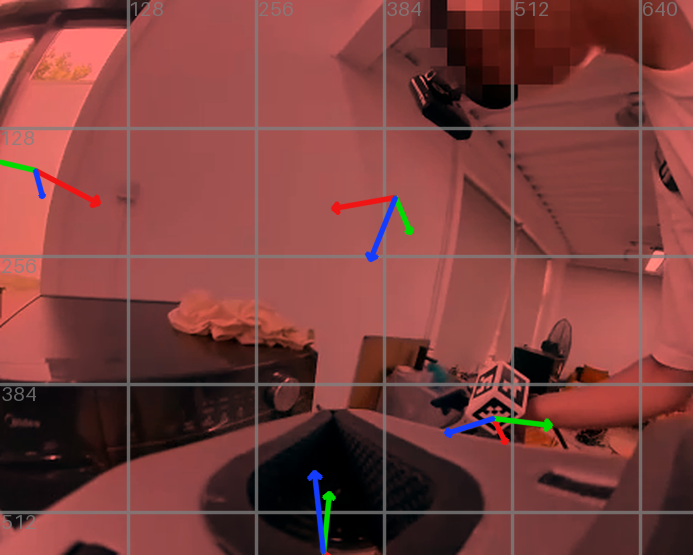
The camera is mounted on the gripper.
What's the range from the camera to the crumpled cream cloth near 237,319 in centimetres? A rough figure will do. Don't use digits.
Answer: forty-one centimetres
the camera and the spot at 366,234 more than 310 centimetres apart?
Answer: no
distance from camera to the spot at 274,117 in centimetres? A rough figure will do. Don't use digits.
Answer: one hundred four centimetres
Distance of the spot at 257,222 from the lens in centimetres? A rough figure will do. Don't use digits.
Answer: one hundred five centimetres
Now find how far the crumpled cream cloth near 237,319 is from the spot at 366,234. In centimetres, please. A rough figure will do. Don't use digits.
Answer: one hundred eight centimetres
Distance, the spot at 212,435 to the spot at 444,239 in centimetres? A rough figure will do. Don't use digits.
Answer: one hundred eighty-six centimetres
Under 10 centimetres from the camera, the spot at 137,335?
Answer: no
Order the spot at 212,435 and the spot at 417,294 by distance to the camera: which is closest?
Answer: the spot at 212,435
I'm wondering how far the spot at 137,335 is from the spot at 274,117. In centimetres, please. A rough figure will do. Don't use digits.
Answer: one hundred seventeen centimetres
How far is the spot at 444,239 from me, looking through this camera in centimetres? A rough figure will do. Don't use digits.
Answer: one hundred seventy-six centimetres
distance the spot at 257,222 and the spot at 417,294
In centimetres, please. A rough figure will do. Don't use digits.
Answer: one hundred eighteen centimetres
